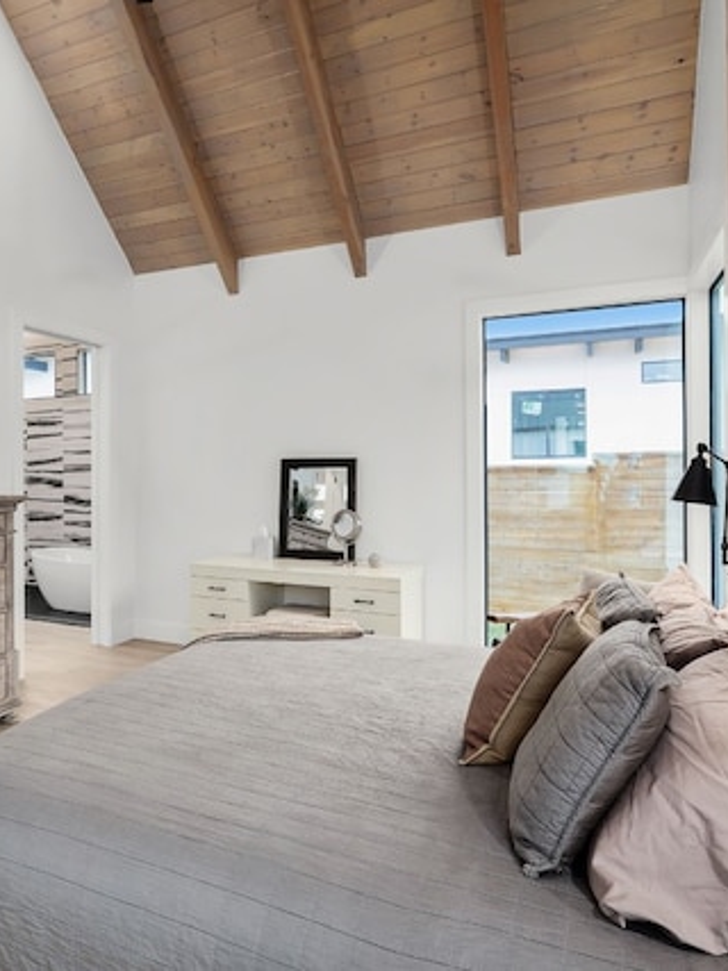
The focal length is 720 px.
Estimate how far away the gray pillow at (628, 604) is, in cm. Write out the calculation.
Endpoints: (593, 610), (653, 601)
Real size ~ 16.0 cm
Size in pixels = sqrt((653 - 593)**2 + (610 - 601)**2) = 61 px
Distance = focal length * real size / size in pixels = 720 * 16.0 / 61 = 188.9 cm
